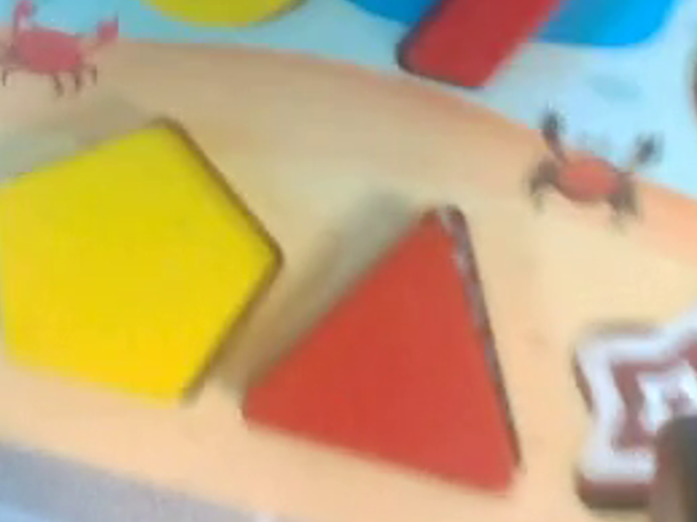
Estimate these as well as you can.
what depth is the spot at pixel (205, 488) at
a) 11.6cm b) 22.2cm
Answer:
b
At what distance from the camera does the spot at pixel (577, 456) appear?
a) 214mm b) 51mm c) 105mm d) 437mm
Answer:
a
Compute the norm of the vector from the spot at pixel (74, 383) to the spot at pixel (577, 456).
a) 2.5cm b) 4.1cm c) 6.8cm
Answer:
c
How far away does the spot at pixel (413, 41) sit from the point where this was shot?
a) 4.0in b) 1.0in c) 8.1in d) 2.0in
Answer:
c
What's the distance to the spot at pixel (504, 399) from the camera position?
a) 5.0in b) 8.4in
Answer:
b
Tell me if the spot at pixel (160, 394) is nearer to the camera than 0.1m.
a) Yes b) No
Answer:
b
